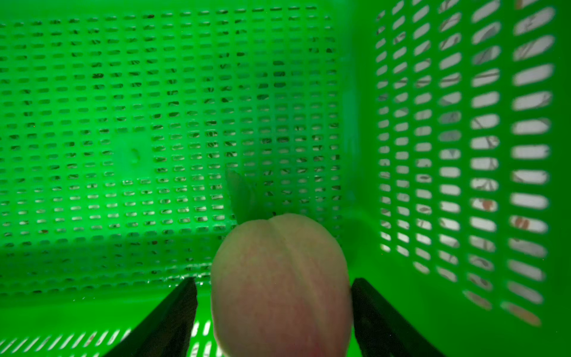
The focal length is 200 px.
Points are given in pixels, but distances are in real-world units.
### How far do you reckon point <251, 317> is from point <306, 13>?
About 16 centimeters.

### How far do you reckon the green basket seen at <463, 155> is from point <171, 134>?
About 16 centimeters.

### How far do you reckon point <79, 326> is from point <228, 171>?
About 13 centimeters.

### How far do you reckon point <73, 168> is from point <281, 106>?
About 14 centimeters.

### Which object has the greater depth, point <228, 171> or the green basket seen at <463, 155>?
Point <228, 171>.

### In this picture, how far from the camera is point <251, 317>?
About 8 centimeters.

